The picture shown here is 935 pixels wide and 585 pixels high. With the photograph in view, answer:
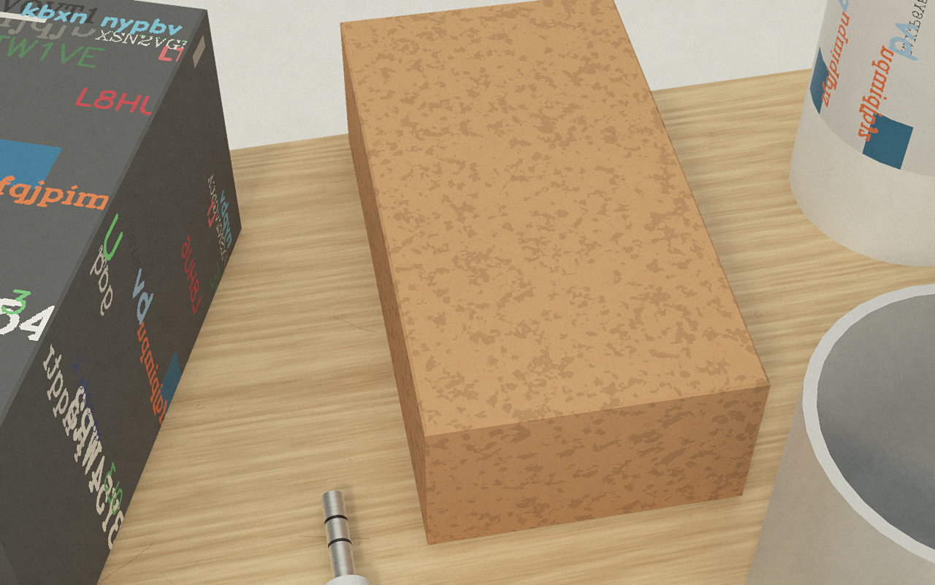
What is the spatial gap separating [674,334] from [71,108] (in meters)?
0.17

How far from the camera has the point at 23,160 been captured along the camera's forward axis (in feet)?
1.24

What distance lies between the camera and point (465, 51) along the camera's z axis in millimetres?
466

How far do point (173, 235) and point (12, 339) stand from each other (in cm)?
8.8

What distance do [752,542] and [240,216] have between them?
20.0 centimetres

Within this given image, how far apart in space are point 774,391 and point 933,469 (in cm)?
6.7

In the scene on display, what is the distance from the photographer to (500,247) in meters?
0.41

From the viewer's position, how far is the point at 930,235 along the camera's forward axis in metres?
0.47

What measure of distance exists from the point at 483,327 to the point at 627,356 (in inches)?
1.52

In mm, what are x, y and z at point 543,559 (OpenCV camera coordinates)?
(21, 73, 404)

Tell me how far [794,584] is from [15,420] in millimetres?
179

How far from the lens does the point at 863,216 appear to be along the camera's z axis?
470 millimetres

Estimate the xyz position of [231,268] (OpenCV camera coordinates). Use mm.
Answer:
(-76, -8, 475)

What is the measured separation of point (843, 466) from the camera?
384 mm

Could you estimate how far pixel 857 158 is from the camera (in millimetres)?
457

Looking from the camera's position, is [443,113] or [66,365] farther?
[443,113]

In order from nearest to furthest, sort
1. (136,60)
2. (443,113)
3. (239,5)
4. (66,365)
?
1. (66,365)
2. (136,60)
3. (443,113)
4. (239,5)

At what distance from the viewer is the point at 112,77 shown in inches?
15.68

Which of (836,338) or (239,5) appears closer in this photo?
(836,338)

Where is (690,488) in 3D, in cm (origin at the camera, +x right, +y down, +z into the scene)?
(6.2, 5.4, 40.9)

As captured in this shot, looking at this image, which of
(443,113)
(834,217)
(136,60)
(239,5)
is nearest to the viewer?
(136,60)

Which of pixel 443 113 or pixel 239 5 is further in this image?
pixel 239 5

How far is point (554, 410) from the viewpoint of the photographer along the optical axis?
372 mm
